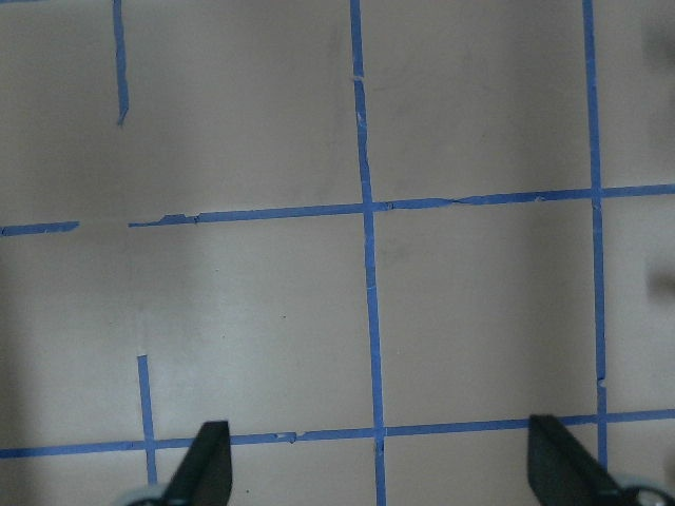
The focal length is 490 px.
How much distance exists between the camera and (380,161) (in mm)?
508

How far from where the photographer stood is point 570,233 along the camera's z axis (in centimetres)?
51.2

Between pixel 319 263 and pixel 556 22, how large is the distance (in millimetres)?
346

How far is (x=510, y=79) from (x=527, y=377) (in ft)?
1.02

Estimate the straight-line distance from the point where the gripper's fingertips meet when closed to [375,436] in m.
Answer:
0.39

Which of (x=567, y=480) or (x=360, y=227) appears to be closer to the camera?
(x=567, y=480)

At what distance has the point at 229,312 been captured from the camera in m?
0.52

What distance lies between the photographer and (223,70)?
1.652 feet

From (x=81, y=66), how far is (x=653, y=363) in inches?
26.56

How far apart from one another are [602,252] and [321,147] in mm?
314

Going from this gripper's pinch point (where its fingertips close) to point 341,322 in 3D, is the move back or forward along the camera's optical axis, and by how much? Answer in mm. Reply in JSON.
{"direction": "forward", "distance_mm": 357}

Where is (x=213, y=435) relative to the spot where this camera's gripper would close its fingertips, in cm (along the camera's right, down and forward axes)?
(-4.6, -0.8, -2.6)

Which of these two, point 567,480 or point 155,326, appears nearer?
point 567,480

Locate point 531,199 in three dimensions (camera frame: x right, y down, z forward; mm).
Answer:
(199, -56, 510)

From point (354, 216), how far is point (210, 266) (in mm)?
160

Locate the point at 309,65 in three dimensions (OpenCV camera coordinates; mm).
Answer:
(-31, -192, 503)

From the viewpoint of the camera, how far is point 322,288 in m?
0.52

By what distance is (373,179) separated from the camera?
1.671ft

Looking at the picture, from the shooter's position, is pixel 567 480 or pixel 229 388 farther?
pixel 229 388

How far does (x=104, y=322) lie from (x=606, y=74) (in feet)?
1.91

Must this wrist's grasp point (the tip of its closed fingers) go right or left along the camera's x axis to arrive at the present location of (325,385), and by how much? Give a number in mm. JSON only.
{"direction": "left", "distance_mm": 27}

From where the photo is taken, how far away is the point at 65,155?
0.51 metres

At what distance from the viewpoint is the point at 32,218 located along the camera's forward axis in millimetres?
512

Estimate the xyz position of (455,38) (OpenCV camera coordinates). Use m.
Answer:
(0.118, -0.220, 0.501)

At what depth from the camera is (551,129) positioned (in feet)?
1.66
